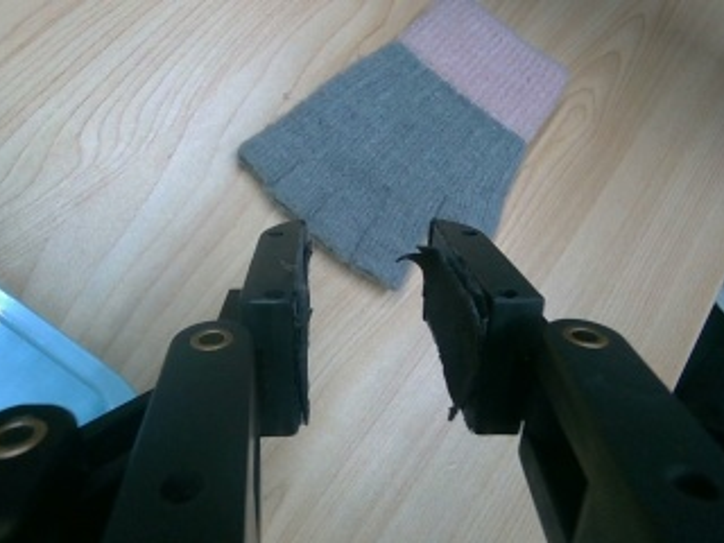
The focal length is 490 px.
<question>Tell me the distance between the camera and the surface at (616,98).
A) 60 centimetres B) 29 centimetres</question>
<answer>B)</answer>
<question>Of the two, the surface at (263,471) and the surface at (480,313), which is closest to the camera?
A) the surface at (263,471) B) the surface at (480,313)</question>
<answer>B)</answer>
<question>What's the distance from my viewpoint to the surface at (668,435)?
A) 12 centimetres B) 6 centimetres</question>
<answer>B)</answer>
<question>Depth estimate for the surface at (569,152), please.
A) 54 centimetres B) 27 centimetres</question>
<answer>B)</answer>
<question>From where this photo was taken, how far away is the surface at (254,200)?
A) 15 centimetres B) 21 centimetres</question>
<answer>B)</answer>
